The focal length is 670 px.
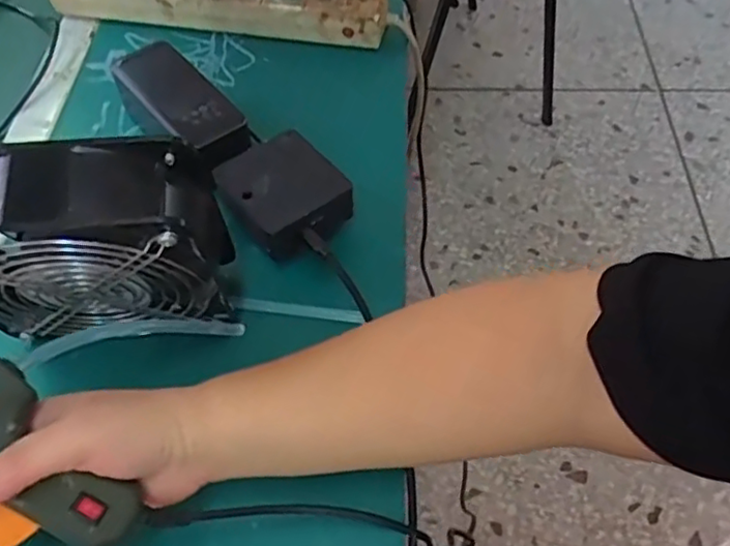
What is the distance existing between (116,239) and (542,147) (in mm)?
1345

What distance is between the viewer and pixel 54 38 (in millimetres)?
622

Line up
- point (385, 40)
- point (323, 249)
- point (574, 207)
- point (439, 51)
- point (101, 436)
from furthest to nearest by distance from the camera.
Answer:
point (439, 51), point (574, 207), point (385, 40), point (323, 249), point (101, 436)

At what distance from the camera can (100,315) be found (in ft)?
1.324

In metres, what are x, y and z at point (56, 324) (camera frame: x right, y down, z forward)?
(-0.190, 0.032, 0.410)

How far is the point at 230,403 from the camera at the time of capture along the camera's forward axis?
340 millimetres

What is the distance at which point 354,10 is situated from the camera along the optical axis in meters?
0.592

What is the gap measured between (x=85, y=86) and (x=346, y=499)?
429mm

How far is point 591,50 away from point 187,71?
54.50 inches

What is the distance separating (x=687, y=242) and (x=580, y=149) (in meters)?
0.319

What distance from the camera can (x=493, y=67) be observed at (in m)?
1.664

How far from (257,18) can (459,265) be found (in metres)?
0.845

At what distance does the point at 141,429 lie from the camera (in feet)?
1.053

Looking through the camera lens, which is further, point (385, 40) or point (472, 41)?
point (472, 41)

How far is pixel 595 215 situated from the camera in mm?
1432

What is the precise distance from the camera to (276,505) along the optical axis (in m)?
0.360

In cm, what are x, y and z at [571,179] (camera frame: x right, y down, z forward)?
(45.4, -20.6, 148.4)

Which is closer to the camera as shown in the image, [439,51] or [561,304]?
[561,304]

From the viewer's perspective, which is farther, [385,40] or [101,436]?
[385,40]

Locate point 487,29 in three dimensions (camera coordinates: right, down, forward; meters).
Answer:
(0.304, -0.606, 1.690)

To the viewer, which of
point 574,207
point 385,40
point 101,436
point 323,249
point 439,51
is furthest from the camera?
point 439,51

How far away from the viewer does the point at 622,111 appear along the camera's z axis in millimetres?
1566

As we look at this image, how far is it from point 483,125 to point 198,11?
3.455 ft
